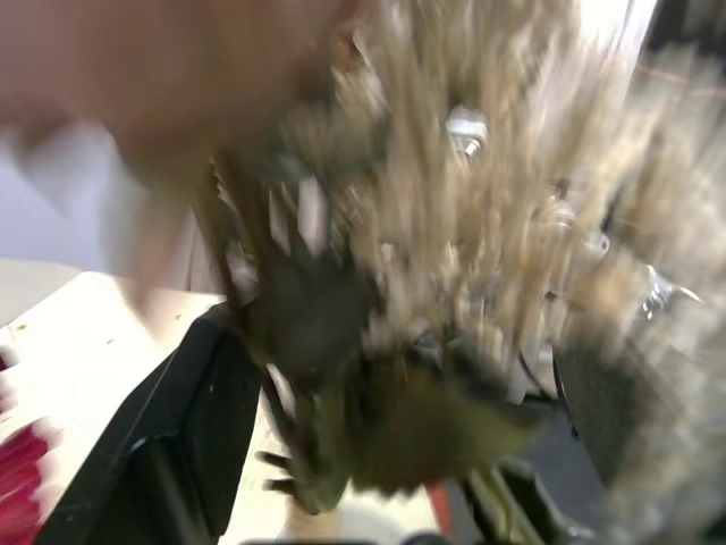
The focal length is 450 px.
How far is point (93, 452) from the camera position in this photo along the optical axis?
0.06 metres

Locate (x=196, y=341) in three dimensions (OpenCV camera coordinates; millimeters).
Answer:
(-28, 11, 76)

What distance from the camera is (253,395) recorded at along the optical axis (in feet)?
0.29

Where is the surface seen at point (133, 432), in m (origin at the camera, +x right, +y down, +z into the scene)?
(-0.032, 0.022, 0.062)

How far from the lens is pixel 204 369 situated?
0.231ft

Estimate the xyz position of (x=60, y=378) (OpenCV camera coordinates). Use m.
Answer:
(-0.262, 0.090, 0.384)

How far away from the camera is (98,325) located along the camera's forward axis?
0.48m

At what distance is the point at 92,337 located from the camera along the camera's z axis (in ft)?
1.49

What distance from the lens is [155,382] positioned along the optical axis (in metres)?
0.07

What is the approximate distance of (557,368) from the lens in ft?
0.29

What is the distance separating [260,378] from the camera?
0.09 m

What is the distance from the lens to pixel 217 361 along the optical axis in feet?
0.24
